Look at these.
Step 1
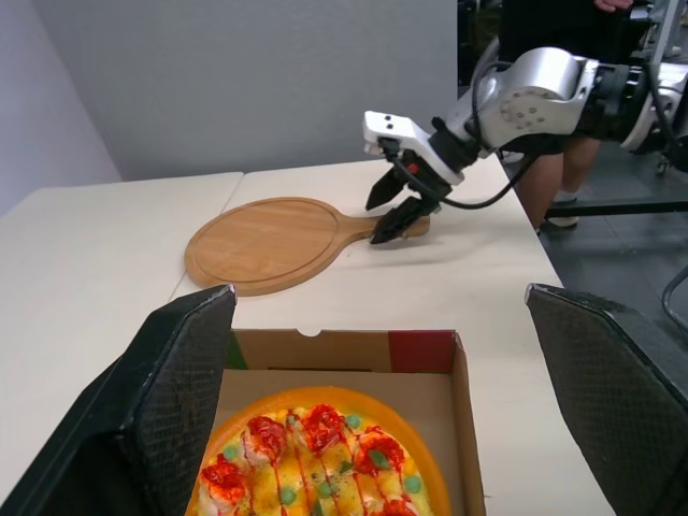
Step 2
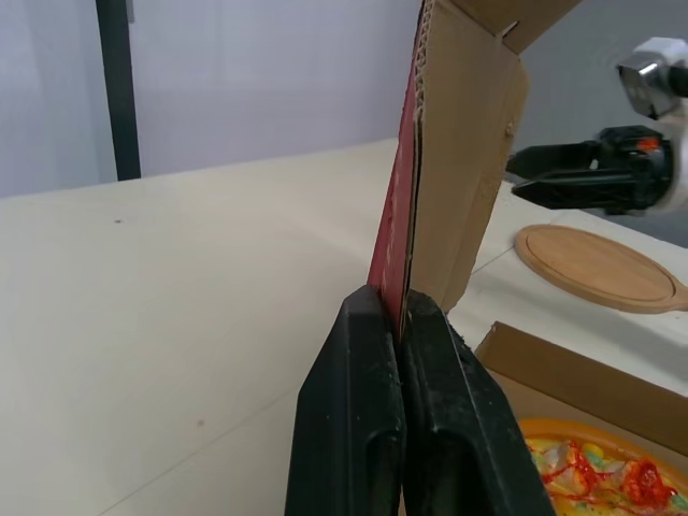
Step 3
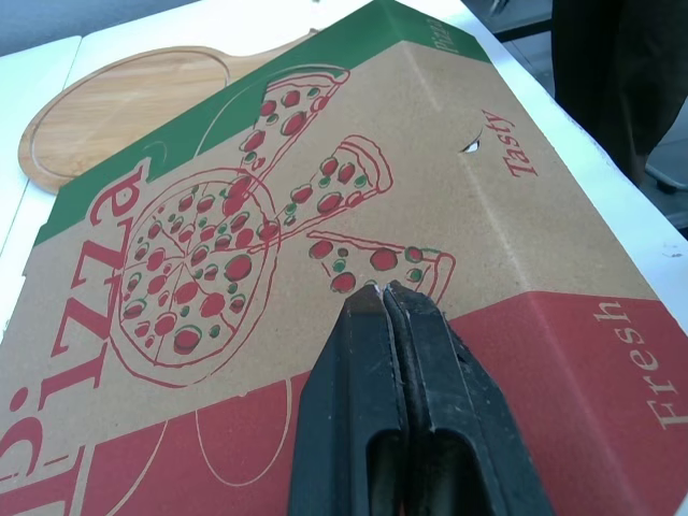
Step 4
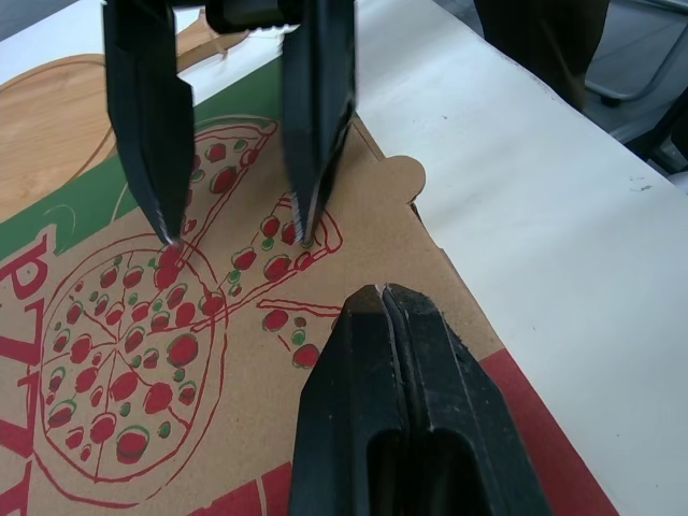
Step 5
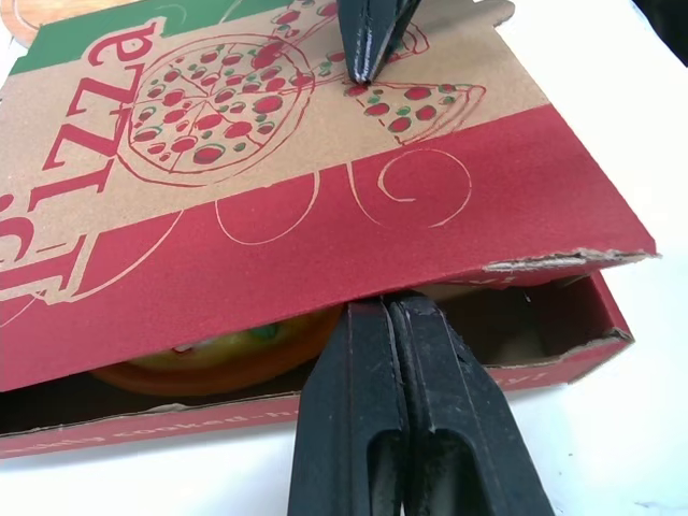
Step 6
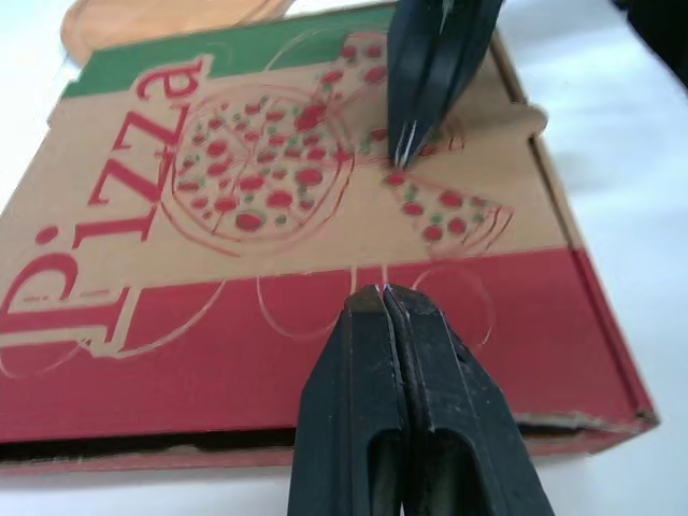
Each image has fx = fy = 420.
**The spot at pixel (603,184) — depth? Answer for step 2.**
0.30 m

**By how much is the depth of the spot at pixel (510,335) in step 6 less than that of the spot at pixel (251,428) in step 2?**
0.17 m

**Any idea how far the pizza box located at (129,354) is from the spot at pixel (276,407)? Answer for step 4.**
0.06 m

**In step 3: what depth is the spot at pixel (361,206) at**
0.13 m

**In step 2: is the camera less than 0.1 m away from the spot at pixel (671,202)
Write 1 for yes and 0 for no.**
0

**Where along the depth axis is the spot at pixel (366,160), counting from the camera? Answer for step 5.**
0.12 m

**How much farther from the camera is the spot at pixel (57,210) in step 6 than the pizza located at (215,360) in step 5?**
0.03 m

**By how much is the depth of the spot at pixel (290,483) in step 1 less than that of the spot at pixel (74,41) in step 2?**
0.31 m

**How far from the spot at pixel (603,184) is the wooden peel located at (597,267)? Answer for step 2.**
0.27 m

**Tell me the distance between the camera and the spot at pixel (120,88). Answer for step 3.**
0.40 m

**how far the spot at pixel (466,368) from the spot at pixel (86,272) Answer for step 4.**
0.15 m

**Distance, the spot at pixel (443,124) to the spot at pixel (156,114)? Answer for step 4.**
0.16 m

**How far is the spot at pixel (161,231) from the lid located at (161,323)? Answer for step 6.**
0.04 m

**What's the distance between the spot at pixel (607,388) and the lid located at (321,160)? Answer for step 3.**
0.11 m

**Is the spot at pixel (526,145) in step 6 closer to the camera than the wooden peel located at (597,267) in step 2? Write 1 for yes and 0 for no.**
1

